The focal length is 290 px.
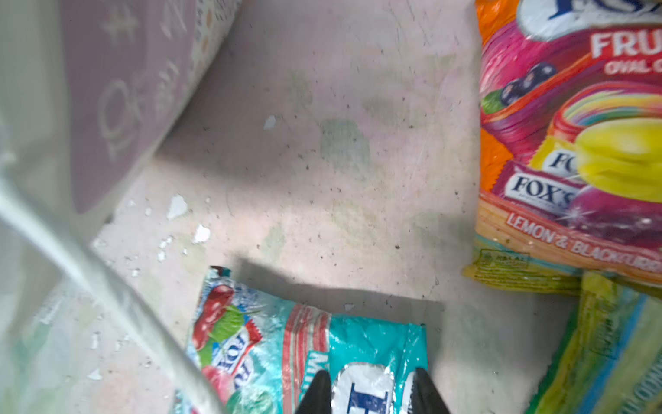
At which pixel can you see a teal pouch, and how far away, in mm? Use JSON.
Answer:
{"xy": [281, 373], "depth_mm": 147}

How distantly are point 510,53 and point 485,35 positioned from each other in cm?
2.0

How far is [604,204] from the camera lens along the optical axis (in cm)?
10.3

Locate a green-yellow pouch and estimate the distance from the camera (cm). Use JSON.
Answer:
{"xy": [619, 373], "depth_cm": 9.4}

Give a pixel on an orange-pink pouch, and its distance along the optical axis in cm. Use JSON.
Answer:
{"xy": [619, 125], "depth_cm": 10.3}

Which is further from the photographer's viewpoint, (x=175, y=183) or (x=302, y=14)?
(x=175, y=183)

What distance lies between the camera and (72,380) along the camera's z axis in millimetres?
271

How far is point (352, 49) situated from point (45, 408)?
0.377 metres

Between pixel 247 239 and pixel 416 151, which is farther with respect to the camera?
pixel 247 239

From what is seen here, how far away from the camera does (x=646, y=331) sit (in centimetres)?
9.3

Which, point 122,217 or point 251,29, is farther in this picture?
point 122,217

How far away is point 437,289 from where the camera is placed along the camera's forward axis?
15.5 cm

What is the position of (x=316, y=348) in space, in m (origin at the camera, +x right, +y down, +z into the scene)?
(-0.006, 0.066, 0.145)

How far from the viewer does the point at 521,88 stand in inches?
5.17

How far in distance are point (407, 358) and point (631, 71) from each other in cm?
14.8

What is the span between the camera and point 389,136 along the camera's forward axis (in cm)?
18.3

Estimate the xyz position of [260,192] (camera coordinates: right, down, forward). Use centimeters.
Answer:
(-4.8, -0.9, 21.9)

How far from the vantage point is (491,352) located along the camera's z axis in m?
0.138

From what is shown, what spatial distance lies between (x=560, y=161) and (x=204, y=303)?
0.634 ft

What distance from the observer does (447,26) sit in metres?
0.179
